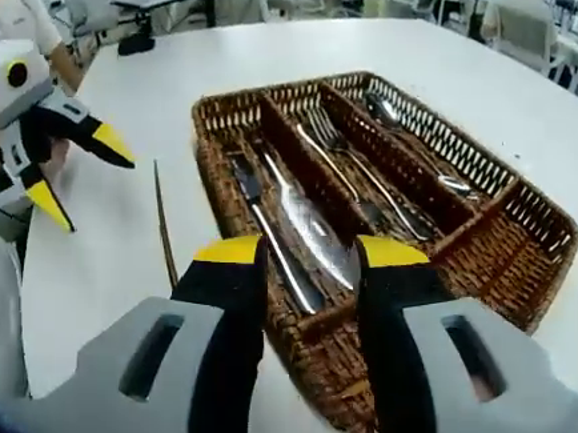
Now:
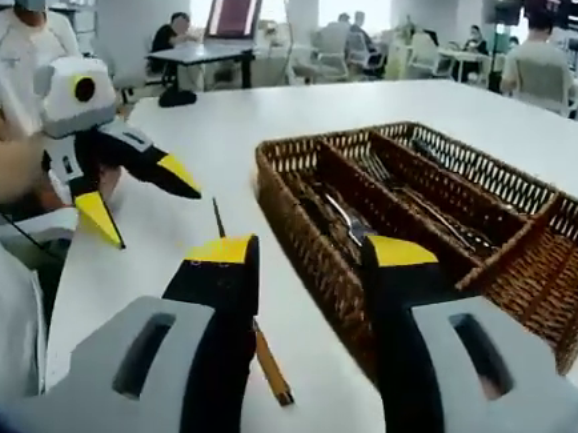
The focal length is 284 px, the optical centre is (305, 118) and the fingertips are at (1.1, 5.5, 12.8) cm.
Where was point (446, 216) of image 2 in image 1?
[390, 187]
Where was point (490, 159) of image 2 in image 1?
[448, 125]
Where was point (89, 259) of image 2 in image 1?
[50, 241]
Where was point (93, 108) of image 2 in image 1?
[28, 89]
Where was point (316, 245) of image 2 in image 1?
[248, 215]
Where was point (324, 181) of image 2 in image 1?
[265, 138]
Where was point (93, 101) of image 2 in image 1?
[27, 83]
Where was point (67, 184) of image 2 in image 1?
[18, 176]
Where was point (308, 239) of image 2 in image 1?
[239, 206]
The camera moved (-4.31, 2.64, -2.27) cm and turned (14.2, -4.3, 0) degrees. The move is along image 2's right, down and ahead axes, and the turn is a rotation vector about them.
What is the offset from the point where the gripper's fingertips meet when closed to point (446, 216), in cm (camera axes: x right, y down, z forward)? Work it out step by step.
In image 1: (390, 187)
Lens distortion: too large to triangulate
Depth ≈ 25.2 cm
Right of the camera ≈ 14.5 cm
Down from the camera ≈ 10.0 cm
Offset = (right, down, depth) − fingertips = (14.5, 10.0, 25.2) − (1.1, 5.5, 12.8) = (13.4, 4.5, 12.4) cm
Is that point where the fingertips would close? no
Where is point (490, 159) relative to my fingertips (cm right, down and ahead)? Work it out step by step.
In image 1: (448, 125)
Lens distortion: too large to triangulate
Depth ≈ 28.2 cm
Right of the camera ≈ 22.0 cm
Down from the camera ≈ 4.8 cm
Offset = (right, down, depth) − fingertips = (22.0, 4.8, 28.2) − (1.1, 5.5, 12.8) = (20.9, -0.7, 15.4) cm
Is that point where the fingertips would close? no
